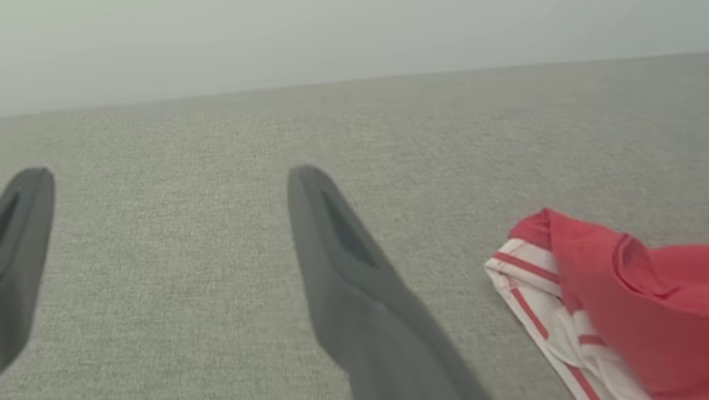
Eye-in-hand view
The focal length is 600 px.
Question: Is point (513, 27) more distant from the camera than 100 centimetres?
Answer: No.

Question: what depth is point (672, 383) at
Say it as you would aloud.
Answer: Twenty-three centimetres.

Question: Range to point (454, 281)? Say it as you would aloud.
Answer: Thirty-one centimetres.

